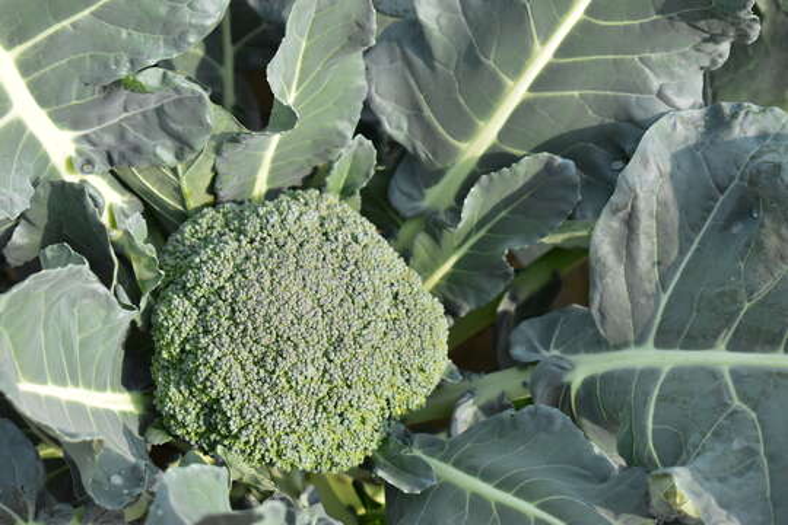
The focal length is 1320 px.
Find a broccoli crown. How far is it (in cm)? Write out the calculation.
Location: (291, 333)
Edges: (159, 298), (442, 371)
Size in pixels = sqrt((442 - 159)^2 + (371 - 298)^2) = 292 px
Physical size ≈ 13.4 cm
Depth = focal length * physical size / size in pixels = 1320 * 13.4 / 292 = 60.6 cm
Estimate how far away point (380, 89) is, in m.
0.645
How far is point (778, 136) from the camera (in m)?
0.591
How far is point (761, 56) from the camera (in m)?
0.669
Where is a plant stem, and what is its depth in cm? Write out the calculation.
Location: (520, 288)
Edges: (448, 340), (584, 250)
Size in pixels = sqrt((584 - 448)^2 + (340 - 250)^2) = 163 px
Physical size ≈ 9.1 cm
Depth = focal length * physical size / size in pixels = 1320 * 9.1 / 163 = 73.7 cm
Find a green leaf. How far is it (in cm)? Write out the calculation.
Location: (495, 229)
Edges: (431, 290), (566, 161)
Size in pixels = sqrt((566 - 431)^2 + (290 - 161)^2) = 187 px
Physical size ≈ 9.2 cm
Depth = focal length * physical size / size in pixels = 1320 * 9.2 / 187 = 64.9 cm
